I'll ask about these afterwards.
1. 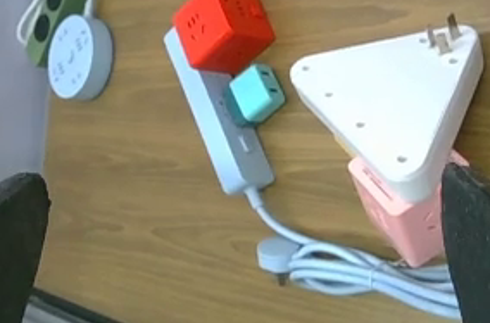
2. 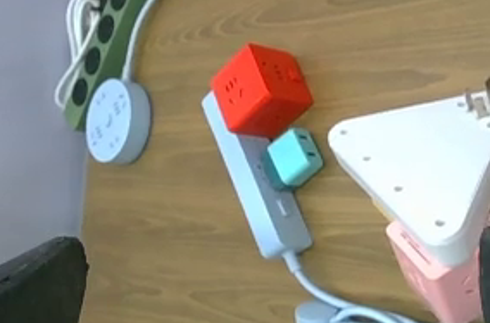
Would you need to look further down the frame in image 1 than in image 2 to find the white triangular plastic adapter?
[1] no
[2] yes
1
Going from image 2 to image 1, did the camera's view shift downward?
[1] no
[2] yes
2
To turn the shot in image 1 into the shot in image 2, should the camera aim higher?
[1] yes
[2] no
1
